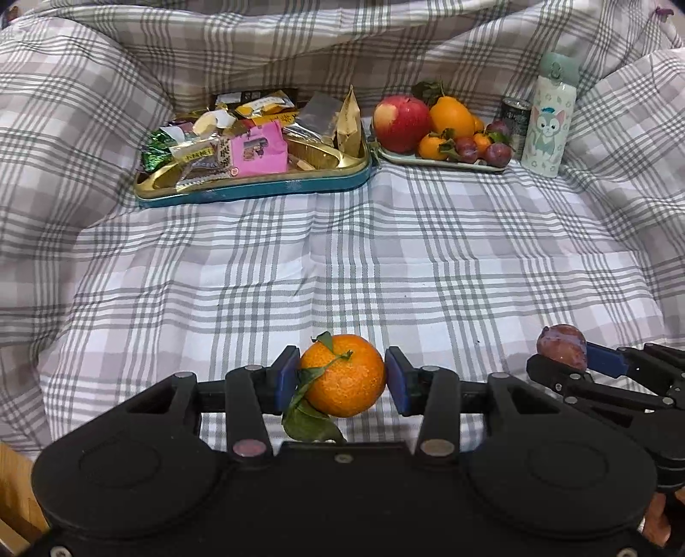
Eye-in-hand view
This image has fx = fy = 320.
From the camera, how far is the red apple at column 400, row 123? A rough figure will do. about 14 in
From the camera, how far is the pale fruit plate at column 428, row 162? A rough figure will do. about 15 in
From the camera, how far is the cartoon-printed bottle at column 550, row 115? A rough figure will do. about 13 in
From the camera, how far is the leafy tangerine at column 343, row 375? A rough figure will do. about 5 in
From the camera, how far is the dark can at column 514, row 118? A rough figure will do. about 16 in
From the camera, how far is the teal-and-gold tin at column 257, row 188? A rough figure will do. about 14 in
